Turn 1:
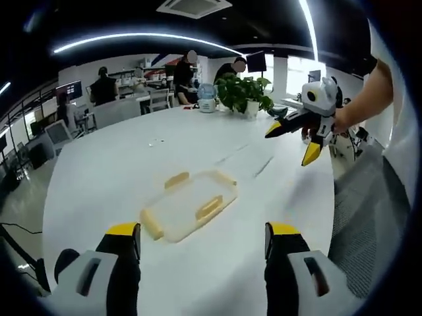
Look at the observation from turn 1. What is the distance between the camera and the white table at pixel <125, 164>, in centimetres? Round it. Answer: 38
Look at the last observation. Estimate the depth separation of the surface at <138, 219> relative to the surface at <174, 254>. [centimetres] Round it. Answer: 5
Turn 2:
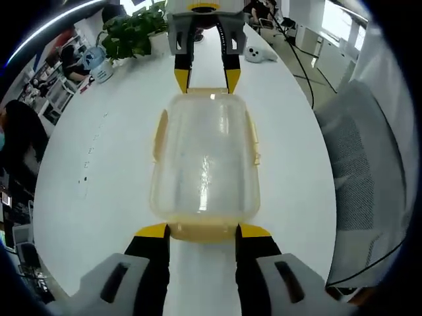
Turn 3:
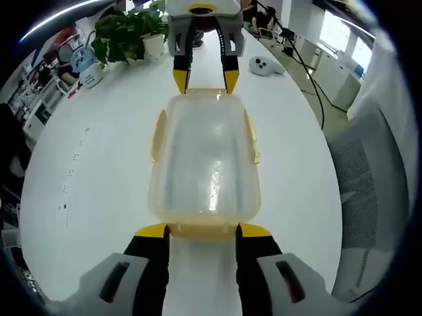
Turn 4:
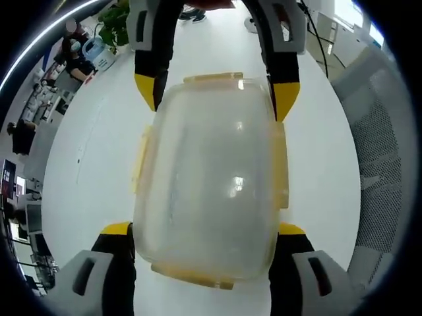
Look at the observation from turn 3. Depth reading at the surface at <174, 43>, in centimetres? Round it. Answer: 13
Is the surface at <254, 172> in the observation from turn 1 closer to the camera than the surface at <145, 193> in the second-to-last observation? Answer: no
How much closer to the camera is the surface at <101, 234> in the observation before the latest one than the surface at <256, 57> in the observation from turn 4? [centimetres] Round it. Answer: 6
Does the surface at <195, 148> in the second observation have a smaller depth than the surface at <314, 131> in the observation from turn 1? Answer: yes
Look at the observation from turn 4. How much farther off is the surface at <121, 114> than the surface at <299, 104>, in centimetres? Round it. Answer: 8
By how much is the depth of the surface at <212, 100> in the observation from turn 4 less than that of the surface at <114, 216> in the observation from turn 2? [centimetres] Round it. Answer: 6
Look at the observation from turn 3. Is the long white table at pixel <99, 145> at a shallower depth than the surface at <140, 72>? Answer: yes
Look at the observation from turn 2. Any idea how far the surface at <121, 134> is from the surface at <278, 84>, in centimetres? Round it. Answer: 45
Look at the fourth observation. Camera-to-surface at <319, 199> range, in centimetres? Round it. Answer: 12
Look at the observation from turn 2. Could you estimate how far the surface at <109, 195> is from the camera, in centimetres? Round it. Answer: 23
